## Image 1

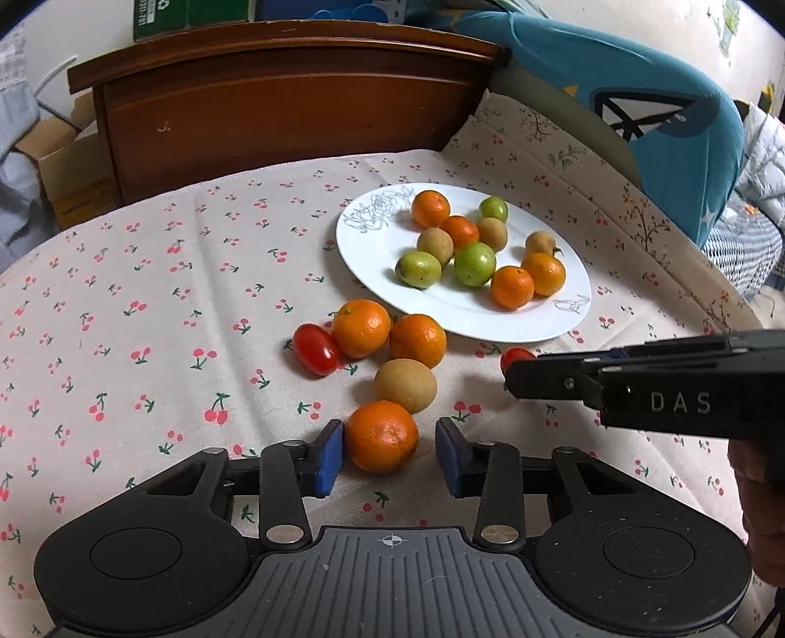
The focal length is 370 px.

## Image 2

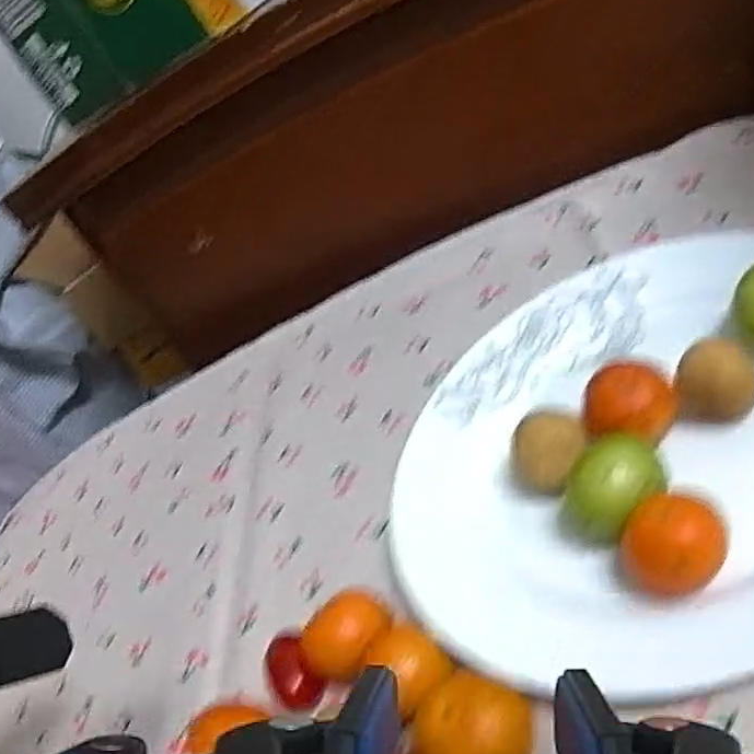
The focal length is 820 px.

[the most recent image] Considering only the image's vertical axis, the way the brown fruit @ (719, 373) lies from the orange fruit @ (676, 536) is up.
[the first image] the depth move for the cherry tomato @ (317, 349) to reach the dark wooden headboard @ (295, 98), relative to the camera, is farther
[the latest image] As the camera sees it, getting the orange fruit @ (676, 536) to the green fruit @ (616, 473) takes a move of 13 mm to the left, 18 mm up and 22 mm forward.
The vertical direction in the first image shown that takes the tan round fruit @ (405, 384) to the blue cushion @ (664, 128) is up.
